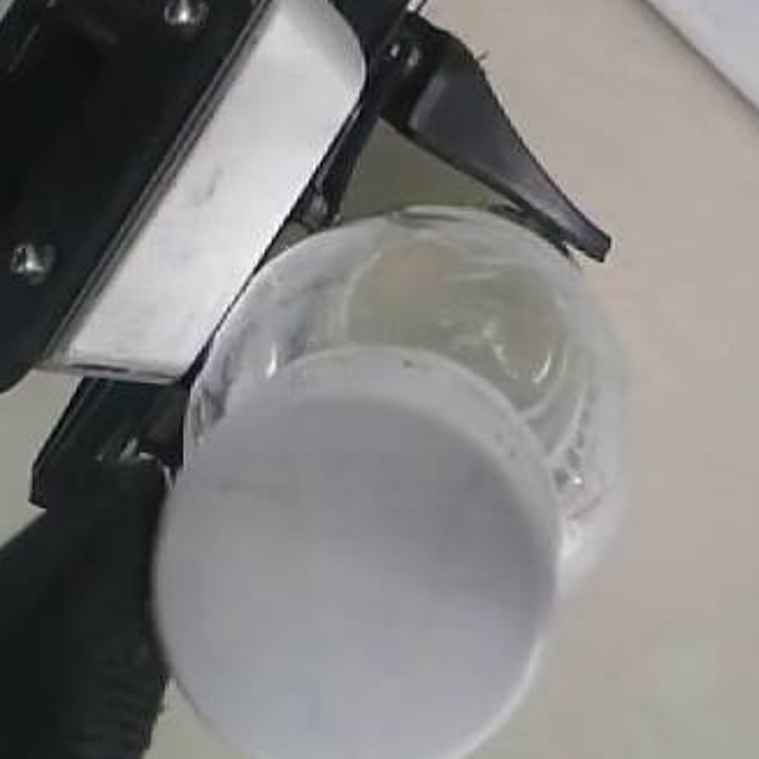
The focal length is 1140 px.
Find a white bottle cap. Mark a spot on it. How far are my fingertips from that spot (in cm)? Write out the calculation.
Where the fingertips would meet: at (485, 544), depth ~ 12.0 cm
White bottle cap: at (363, 528), depth ~ 10.5 cm
Ahead = object depth - fingertip depth = 10.5 - 12.0 = -1.5 cm
Right of the fingertips ~ -1.1 cm
Down from the fingertips ~ -0.6 cm
Straight-line distance = sqrt(ahead**2 + right**2 + down**2) = sqrt((-1.5)**2 + (-1.1)**2 + (-0.6)**2) = 2.0 cm
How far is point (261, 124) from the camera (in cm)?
17.9
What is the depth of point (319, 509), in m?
0.105
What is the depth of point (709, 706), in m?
0.346
